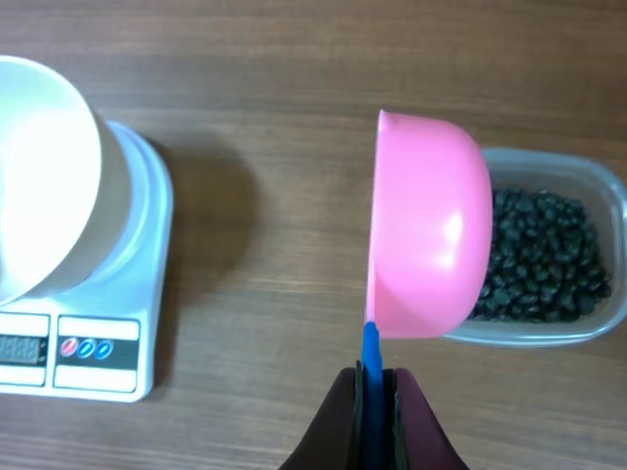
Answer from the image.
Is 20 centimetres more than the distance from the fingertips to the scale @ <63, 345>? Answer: No
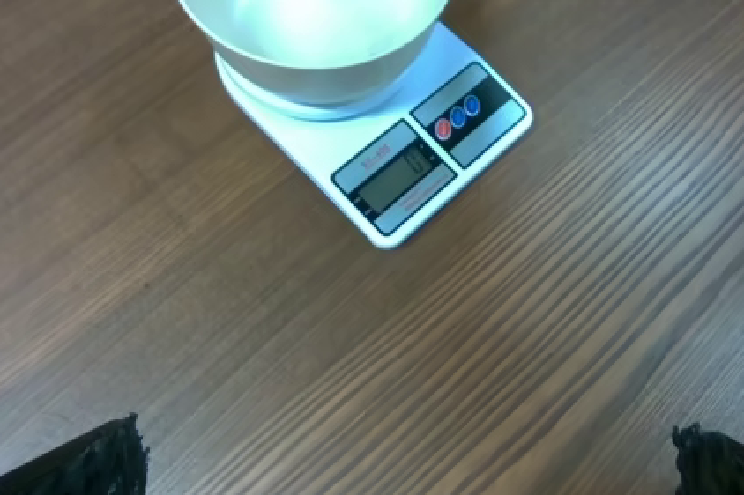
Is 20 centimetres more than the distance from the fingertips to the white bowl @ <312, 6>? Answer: No
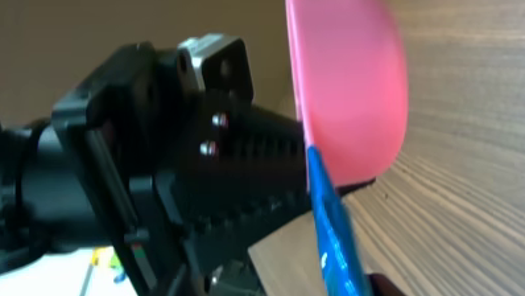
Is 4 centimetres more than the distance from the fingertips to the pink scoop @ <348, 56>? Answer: No
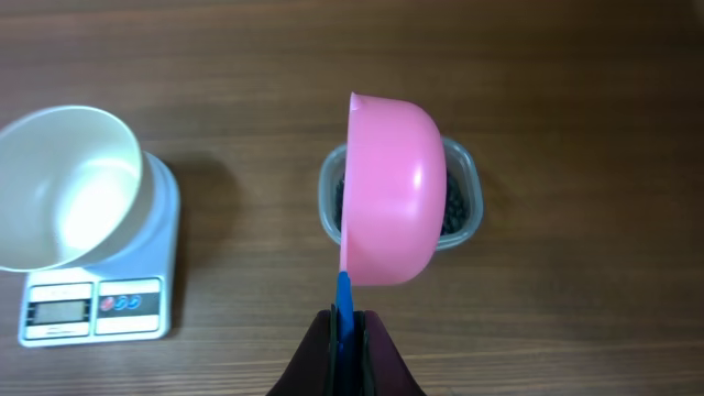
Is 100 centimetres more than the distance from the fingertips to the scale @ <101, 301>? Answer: Yes
